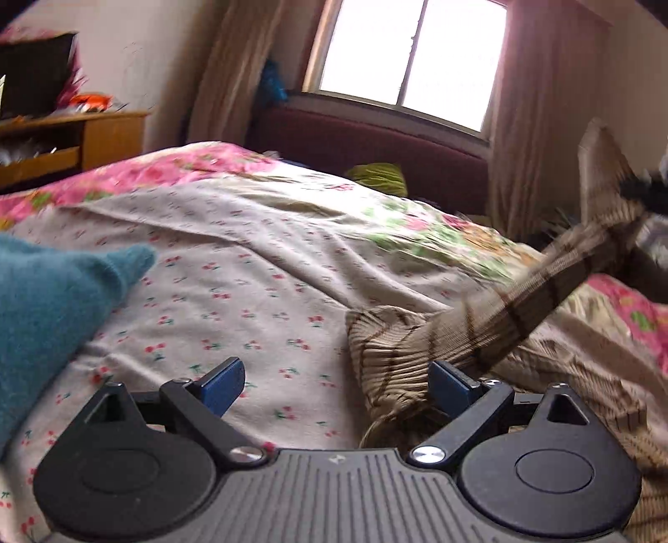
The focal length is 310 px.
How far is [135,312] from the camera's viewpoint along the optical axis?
0.686 feet

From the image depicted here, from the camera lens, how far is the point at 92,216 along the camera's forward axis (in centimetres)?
31.6

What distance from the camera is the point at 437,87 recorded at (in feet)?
6.10

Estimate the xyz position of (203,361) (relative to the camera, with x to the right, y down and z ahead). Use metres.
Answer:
(-0.089, 0.047, 0.190)

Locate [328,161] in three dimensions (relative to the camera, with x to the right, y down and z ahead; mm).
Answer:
(-49, -854, 1935)

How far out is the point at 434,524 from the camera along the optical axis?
0.131 feet

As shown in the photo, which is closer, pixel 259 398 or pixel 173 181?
pixel 259 398

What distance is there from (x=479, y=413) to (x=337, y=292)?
0.27 metres

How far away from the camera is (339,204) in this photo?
0.73 metres

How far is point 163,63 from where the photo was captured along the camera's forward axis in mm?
1373

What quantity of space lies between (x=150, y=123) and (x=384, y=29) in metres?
1.84

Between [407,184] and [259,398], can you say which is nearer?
[259,398]

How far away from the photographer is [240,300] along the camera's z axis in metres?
0.26

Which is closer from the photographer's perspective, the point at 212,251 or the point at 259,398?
the point at 259,398

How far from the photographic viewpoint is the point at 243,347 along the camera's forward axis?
0.22m

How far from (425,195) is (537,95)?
1106mm

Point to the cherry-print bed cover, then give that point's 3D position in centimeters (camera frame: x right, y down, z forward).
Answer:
(259, 267), at (-7.8, -2.3, 31.2)

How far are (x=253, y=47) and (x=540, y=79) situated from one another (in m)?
1.97

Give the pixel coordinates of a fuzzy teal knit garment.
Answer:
(54, 309)
